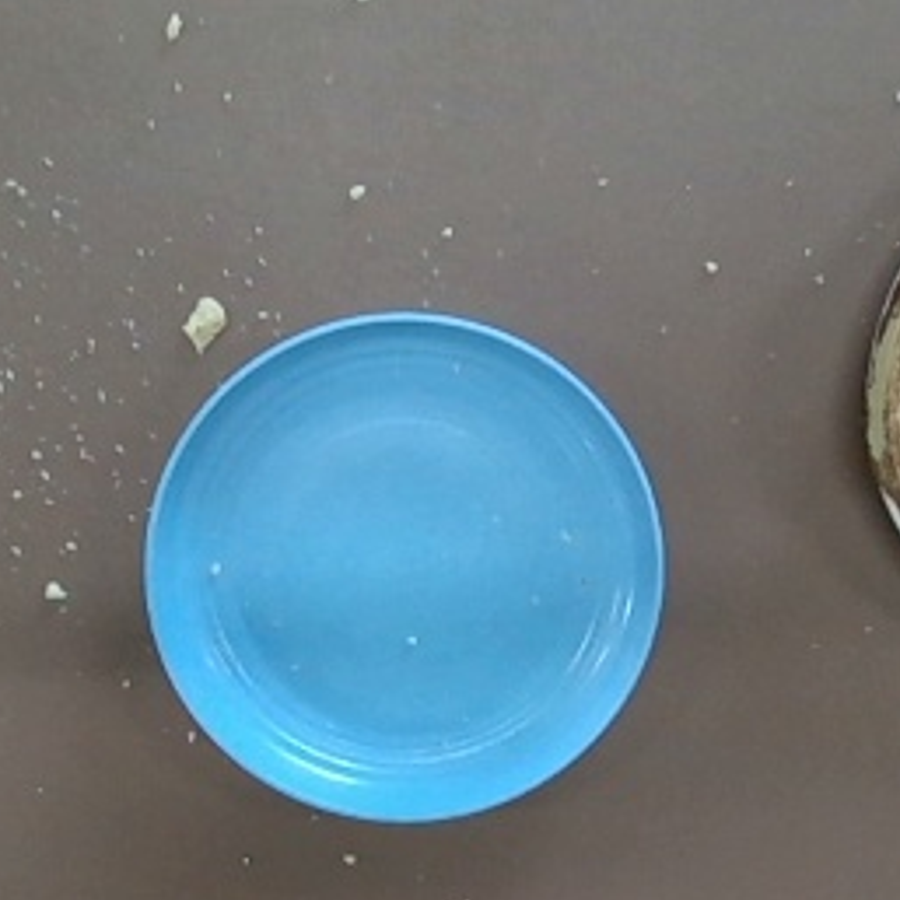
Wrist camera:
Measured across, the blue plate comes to 196 millimetres.
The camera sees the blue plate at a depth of 532 millimetres.
